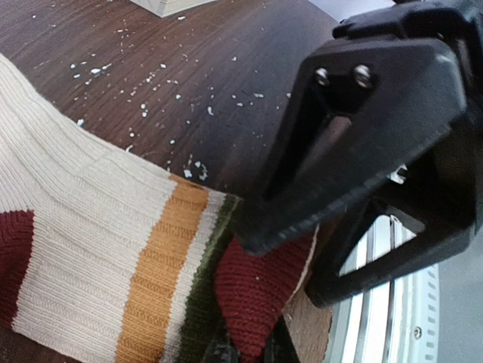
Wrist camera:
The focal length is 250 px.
Up or down, in the image from the gripper's camera, to point the fingers at the long tan striped knit sock at (113,243)?
=> Go up to aim at the long tan striped knit sock at (113,243).
Is the long tan striped knit sock at (113,243) to your left, gripper-wise?
=> Yes
